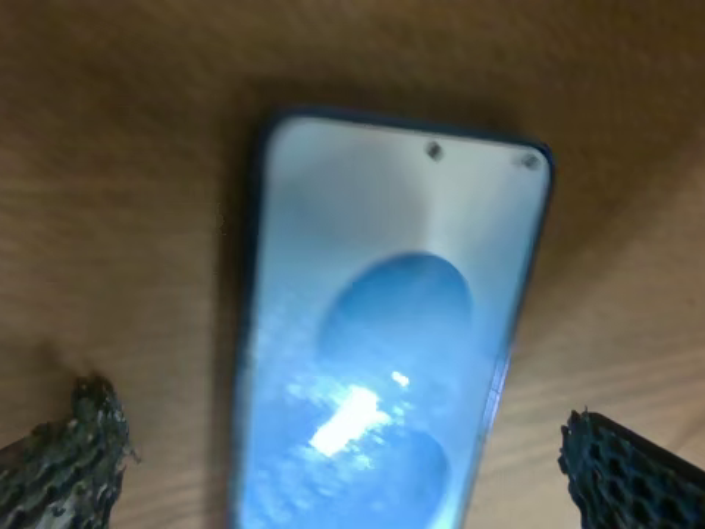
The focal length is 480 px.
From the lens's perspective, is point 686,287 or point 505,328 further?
point 686,287

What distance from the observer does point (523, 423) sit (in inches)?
6.81

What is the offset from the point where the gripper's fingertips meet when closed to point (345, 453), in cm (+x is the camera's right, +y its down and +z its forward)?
(-0.1, 1.6, 3.1)

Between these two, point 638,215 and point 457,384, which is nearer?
point 457,384

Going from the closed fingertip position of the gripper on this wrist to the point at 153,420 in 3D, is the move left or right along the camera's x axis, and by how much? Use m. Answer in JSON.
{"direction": "left", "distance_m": 0.045}

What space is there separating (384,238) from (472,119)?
0.134ft

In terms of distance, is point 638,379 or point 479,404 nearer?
point 479,404

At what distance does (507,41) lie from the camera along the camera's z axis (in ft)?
0.391

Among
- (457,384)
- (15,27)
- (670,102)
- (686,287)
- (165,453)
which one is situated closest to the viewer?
(15,27)

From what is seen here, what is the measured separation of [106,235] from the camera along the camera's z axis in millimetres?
92

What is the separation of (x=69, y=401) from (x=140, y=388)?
14mm

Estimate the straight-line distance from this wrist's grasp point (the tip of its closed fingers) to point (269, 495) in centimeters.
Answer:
4.3

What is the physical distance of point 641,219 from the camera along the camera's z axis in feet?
0.548

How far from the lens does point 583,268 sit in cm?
16.1

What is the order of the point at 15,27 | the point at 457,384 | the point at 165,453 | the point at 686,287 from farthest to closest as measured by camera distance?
the point at 686,287 → the point at 457,384 → the point at 165,453 → the point at 15,27

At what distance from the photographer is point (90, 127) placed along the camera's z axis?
0.280ft

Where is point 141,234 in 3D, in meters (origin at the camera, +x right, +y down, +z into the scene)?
(-0.042, -0.006, 0.095)

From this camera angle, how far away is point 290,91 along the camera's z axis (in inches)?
3.90

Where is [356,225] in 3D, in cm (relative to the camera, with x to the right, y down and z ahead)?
(0.1, -0.9, 10.5)

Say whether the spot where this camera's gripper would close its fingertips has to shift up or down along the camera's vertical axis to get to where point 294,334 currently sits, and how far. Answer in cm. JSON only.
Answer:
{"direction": "up", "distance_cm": 1.8}

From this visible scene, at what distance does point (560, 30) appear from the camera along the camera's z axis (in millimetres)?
125

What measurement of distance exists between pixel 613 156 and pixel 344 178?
9.9 centimetres

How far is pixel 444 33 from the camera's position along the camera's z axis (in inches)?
4.36

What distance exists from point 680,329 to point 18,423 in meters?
0.237

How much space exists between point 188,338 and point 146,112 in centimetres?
4.8

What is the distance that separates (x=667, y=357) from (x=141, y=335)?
0.698 feet

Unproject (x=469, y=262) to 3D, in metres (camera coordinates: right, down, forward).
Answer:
(0.030, -0.001, 0.121)
